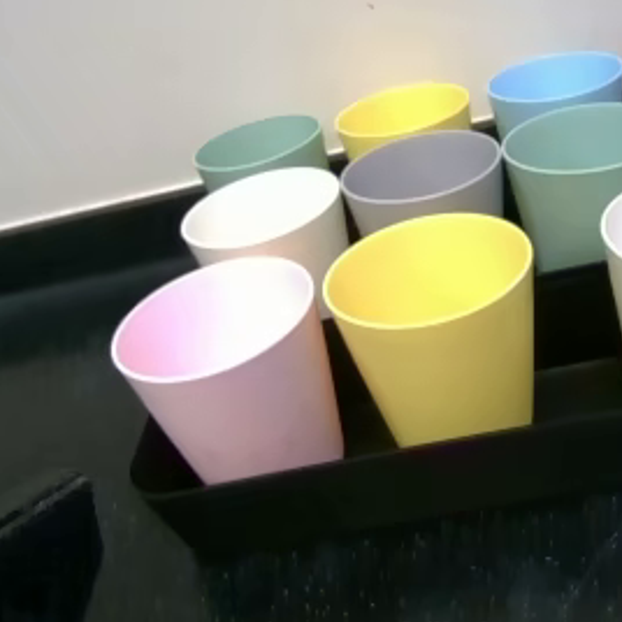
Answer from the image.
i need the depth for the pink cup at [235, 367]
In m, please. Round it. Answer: 0.25 m
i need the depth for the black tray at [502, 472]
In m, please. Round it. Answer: 0.27 m
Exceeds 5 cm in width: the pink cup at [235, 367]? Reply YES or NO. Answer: YES
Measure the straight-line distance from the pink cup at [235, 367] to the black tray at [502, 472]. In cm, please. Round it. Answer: 10 cm
